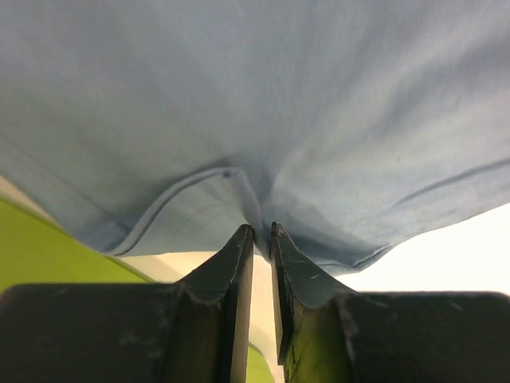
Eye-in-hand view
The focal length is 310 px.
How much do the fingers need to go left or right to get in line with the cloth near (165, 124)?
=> 4.5 centimetres left.
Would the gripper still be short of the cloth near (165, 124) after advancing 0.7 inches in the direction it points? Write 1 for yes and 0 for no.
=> 1
